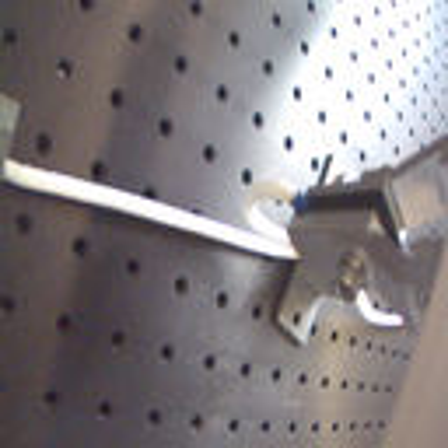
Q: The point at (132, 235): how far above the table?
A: Its height is 0.0 cm.
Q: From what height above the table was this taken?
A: It's 14.8 cm up.
